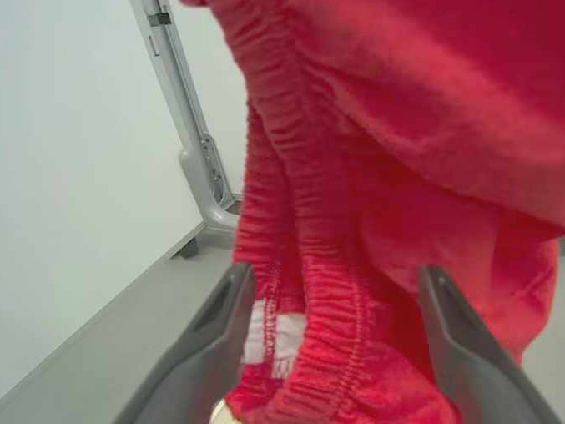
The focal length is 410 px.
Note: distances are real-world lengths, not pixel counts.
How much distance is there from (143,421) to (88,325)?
2.526ft

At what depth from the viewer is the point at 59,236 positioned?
2.255ft

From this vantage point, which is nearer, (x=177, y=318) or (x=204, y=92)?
(x=177, y=318)

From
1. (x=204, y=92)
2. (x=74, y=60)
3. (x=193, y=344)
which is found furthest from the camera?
(x=204, y=92)

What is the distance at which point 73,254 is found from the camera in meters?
0.712

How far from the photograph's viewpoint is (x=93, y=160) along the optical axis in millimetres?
726

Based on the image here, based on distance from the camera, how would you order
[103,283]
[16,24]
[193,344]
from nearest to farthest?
[193,344] < [16,24] < [103,283]

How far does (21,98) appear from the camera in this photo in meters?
0.621

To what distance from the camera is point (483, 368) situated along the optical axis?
71 mm

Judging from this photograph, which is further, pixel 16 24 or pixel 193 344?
pixel 16 24

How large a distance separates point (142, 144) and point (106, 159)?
0.082m

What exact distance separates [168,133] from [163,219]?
6.78 inches

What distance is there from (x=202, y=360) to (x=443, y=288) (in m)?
0.056

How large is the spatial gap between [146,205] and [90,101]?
0.696ft

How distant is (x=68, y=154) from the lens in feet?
2.256

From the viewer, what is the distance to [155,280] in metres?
0.965

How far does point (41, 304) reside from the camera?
2.200 ft

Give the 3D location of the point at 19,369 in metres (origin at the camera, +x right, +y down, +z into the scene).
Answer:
(-0.407, 0.245, 0.649)

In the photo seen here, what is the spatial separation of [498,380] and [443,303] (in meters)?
0.023

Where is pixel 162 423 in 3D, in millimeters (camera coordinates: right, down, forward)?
(-20, 35, 66)

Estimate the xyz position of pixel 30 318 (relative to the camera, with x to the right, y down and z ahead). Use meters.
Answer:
(-0.391, 0.167, 0.657)

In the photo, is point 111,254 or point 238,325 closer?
point 238,325

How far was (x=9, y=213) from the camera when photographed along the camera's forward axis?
621 millimetres
